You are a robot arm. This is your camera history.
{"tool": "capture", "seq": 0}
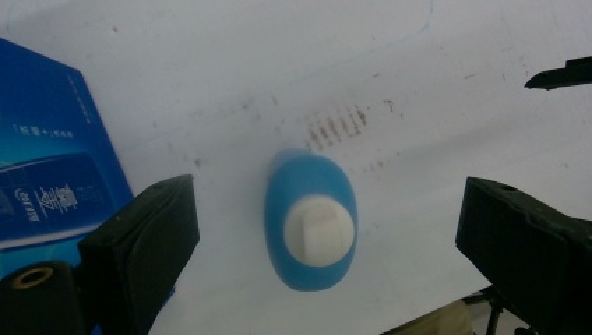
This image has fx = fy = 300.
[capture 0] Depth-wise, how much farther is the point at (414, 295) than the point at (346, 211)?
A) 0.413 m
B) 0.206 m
B)
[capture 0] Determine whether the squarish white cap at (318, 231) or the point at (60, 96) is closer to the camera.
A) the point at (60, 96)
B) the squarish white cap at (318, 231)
B)
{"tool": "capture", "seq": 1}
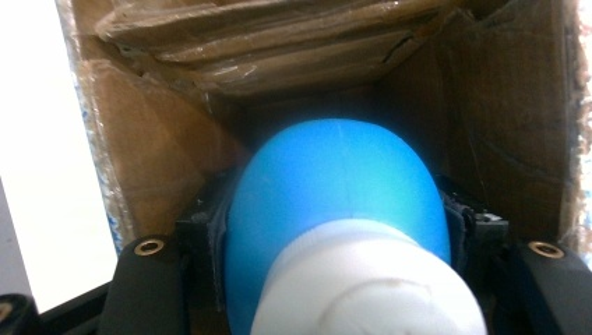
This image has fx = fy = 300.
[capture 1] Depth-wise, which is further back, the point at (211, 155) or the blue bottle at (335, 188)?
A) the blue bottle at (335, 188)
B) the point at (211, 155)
B)
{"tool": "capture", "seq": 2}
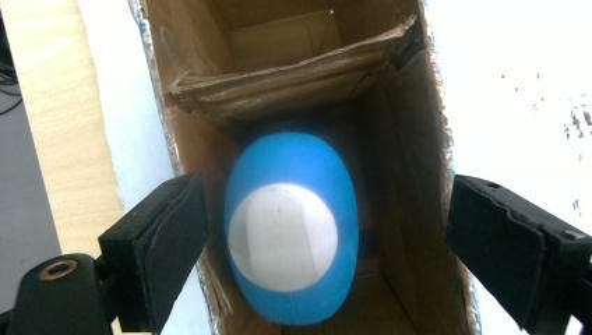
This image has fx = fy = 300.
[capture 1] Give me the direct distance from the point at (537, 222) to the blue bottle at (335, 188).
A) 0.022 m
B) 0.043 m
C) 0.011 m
B)
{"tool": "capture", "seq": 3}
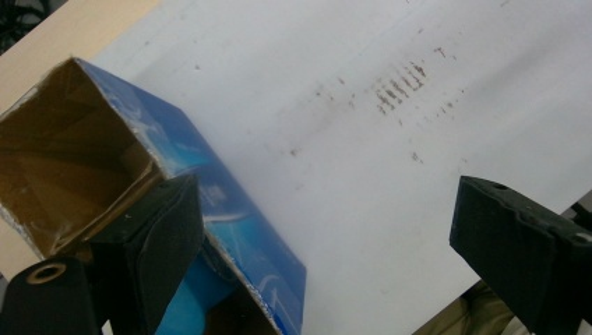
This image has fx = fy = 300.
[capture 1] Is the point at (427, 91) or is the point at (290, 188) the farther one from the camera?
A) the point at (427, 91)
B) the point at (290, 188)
A)
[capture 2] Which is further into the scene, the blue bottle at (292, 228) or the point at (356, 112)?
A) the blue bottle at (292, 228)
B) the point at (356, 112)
B)
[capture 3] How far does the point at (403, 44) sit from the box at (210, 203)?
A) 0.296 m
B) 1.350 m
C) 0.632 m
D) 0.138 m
A)
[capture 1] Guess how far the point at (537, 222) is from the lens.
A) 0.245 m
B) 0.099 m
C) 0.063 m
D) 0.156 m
C)
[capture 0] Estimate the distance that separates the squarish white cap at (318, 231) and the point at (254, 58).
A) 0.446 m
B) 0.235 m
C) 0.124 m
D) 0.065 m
B)
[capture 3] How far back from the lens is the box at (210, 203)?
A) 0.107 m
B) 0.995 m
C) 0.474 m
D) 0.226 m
D)
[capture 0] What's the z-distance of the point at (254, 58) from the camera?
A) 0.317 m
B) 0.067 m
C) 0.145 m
A)
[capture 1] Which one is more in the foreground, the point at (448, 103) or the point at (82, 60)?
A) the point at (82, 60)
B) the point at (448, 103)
A)
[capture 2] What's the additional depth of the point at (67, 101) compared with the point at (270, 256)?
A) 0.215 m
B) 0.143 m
A)
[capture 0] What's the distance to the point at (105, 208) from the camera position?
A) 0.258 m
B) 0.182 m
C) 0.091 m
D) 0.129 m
A)
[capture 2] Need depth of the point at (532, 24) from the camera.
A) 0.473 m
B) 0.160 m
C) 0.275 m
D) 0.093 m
C)
